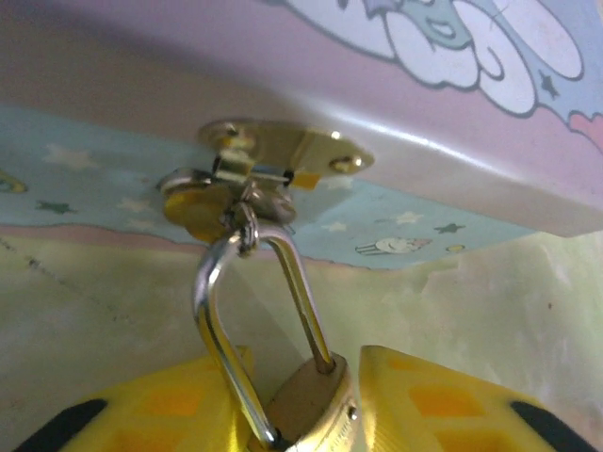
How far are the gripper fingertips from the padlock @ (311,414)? 19 mm
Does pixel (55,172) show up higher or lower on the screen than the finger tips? higher
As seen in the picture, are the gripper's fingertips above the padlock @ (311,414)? yes
